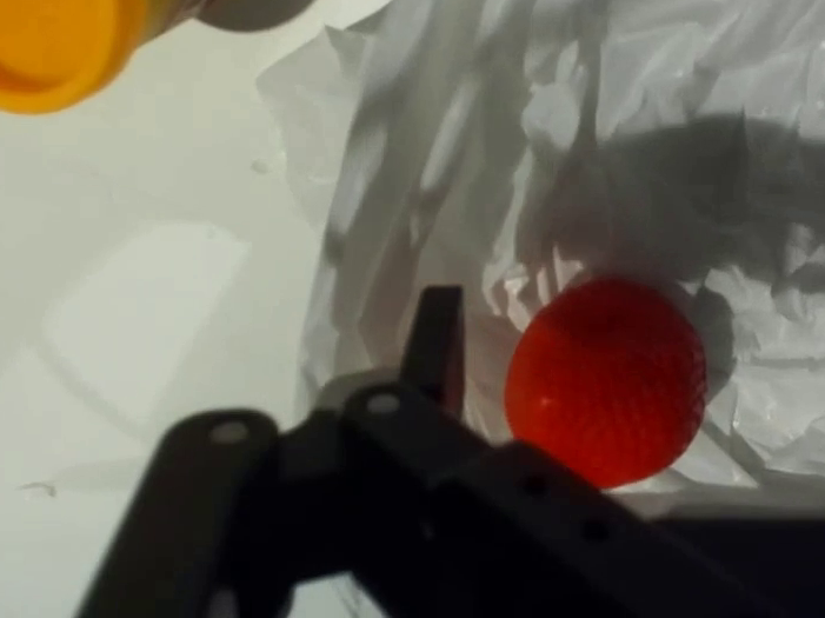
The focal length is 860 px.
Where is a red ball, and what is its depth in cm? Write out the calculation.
Position in the image: (606, 381)
Endpoints: (526, 328), (698, 429)
Apparent span = √((698 - 526)² + (429 - 328)²) = 199 px
Real span ≈ 4.2 cm
Distance from the camera = focal length · real span / apparent span = 860 · 4.2 / 199 = 18.2 cm
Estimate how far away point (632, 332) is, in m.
0.178
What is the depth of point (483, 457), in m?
0.097
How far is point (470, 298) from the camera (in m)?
0.202
